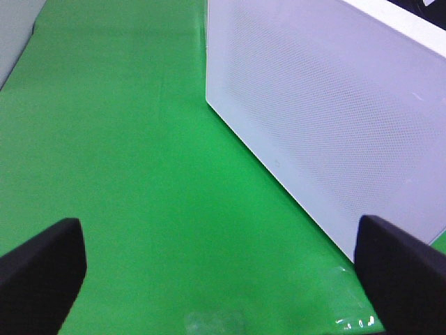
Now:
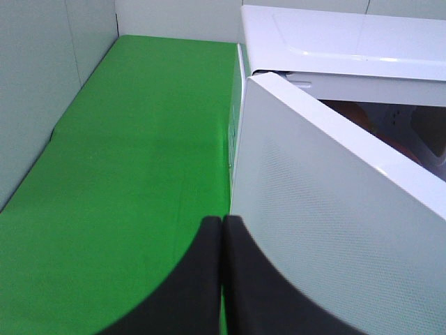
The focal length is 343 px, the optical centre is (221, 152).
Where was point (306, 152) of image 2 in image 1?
out of view
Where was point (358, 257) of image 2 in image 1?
[303, 73]
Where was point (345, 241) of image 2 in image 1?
[294, 64]
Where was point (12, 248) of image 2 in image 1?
[17, 120]
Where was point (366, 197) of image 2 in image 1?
[307, 16]
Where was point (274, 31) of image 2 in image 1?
out of view
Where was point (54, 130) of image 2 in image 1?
[35, 24]
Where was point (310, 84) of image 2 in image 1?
out of view
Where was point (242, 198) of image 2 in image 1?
[215, 59]
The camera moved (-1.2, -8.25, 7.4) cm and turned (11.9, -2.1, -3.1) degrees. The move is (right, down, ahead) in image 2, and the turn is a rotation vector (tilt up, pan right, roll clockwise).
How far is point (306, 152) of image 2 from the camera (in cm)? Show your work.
Same point in image 1: out of view, so can't triangulate
Depth: about 28.9 cm
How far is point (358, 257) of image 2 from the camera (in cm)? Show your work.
Same point in image 1: (303, 73)
Lens distortion: small
With the camera's turn undone = (303, 73) rotated by (-11.9, 2.1, 3.1) degrees = (316, 150)
Parallax in y = 150 - 257 = -107 px
Pixels from centre = 150 - 152 = -2 px
Depth = (focal length * move down - pixels from centre * move ahead) / parallax = (343 * (-8.25) - (-2) * 7.4) / (-107) = (-2829.75 - (-14.8)) / (-107) = -2814.95 / (-107) = 26.3 cm
